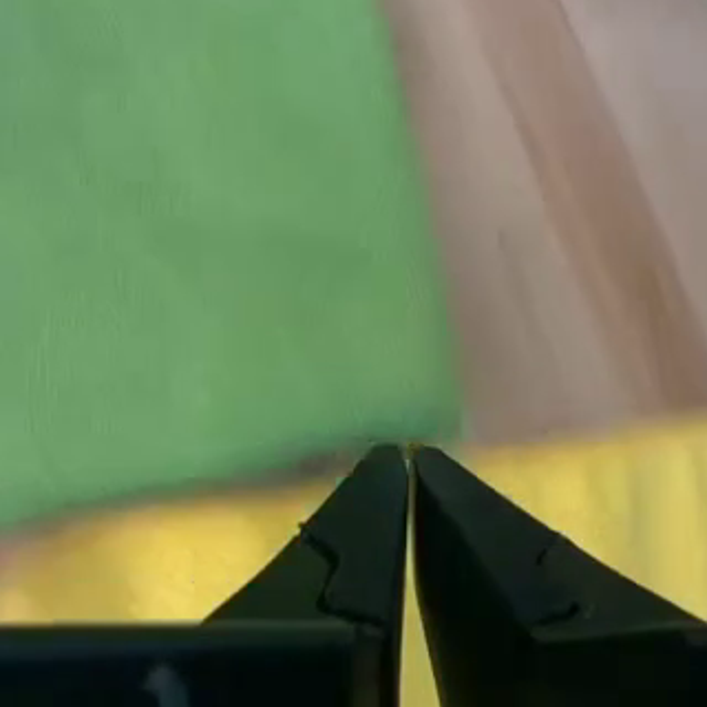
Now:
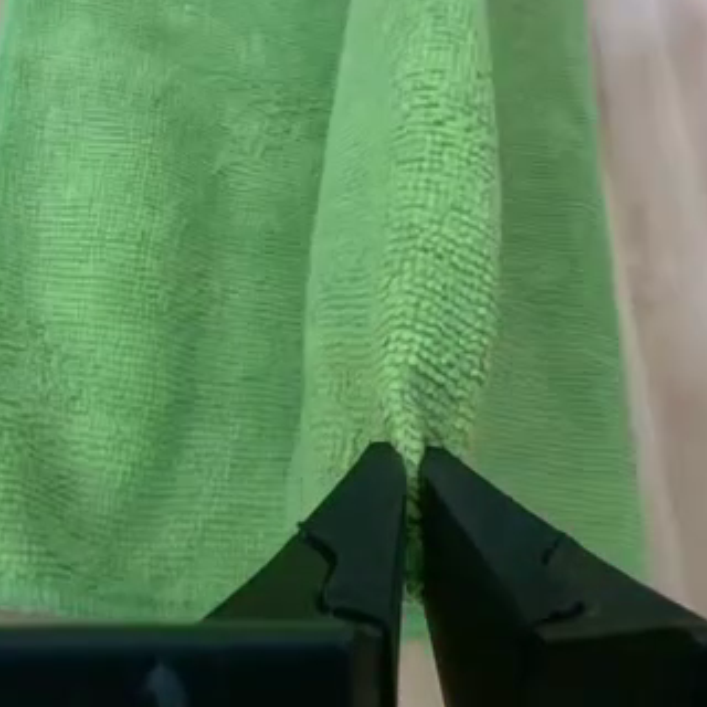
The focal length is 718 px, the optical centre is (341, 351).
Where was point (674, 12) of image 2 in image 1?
out of view
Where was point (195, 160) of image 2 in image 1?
out of view
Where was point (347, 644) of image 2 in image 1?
on the gripper
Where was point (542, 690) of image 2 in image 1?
on the gripper
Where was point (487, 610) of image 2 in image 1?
on the gripper
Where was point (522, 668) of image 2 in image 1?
on the gripper
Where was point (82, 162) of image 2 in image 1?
out of view
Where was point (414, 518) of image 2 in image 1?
on the gripper
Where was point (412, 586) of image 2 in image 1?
on the gripper
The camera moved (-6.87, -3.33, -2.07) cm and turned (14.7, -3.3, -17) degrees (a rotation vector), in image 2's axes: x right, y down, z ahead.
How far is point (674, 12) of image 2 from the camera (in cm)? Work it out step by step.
Same point in image 1: out of view, so can't triangulate
Depth ≈ 30.4 cm
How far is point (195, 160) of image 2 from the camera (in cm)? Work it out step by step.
Same point in image 1: out of view, so can't triangulate
Depth ≈ 18.7 cm
